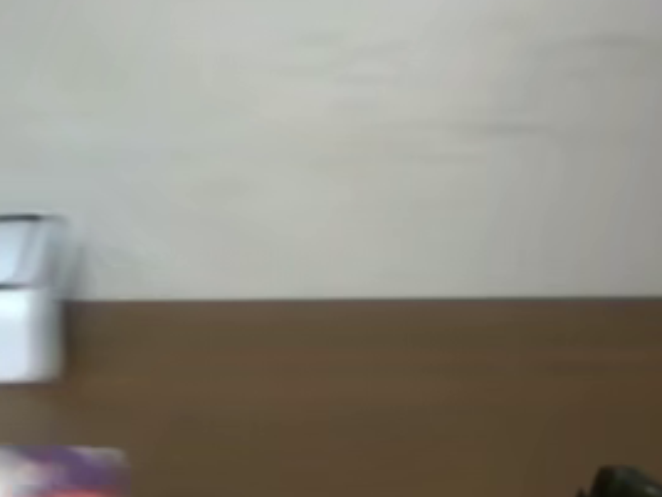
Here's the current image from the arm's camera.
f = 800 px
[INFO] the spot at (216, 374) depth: 0.458 m
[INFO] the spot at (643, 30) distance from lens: 0.467 m
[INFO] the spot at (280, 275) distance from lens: 0.520 m
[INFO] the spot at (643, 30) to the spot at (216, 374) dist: 0.298 m
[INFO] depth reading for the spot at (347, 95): 0.473 m
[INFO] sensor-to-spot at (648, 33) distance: 0.467 m
